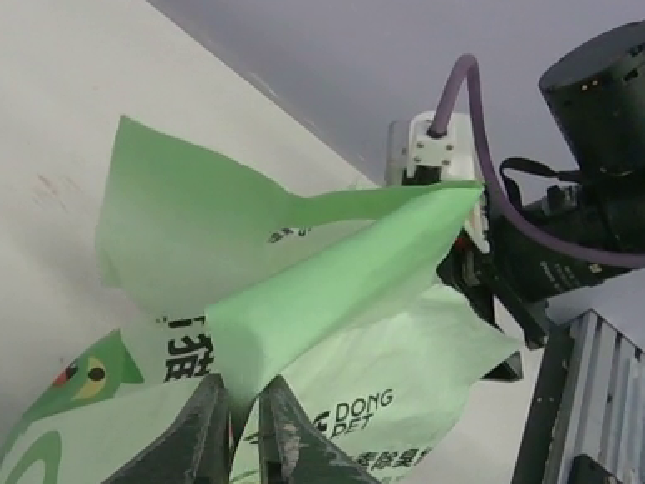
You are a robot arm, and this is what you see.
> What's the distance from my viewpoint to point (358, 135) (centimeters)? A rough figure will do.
78 cm
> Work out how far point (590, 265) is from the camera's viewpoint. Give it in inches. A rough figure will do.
14 in
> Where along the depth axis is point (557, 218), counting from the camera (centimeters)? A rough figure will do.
37 cm
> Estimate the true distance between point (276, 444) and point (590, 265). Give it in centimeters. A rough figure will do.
31 cm
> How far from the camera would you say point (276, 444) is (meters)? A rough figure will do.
0.10 m
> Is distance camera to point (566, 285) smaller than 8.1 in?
nope
